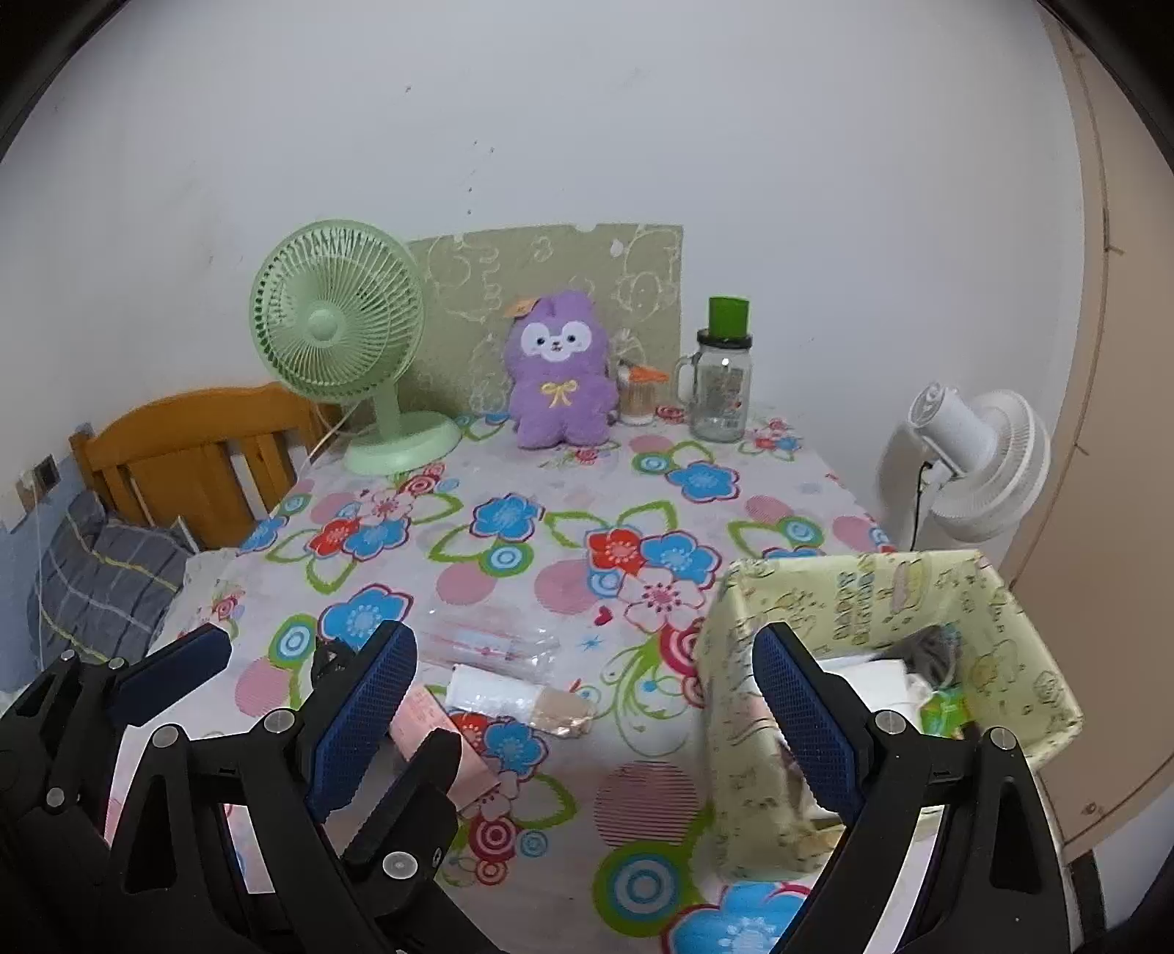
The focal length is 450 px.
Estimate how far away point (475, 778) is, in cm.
21.9
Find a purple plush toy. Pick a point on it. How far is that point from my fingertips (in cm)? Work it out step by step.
Where the fingertips would meet: pixel (587, 627), depth: about 12.9 cm
Purple plush toy: pixel (564, 395), depth: about 54.6 cm
Ahead = object depth - fingertip depth = 54.6 - 12.9 = 41.7 cm
Right of the fingertips: about -2.4 cm
Down from the fingertips: about -16.8 cm
Distance = sqrt(ahead^2 + right^2 + down^2) = sqrt(41.7^2 + (-2.4)^2 + (-16.8)^2) = 45.0 cm
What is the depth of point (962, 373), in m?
0.640
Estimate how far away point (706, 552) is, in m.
0.389
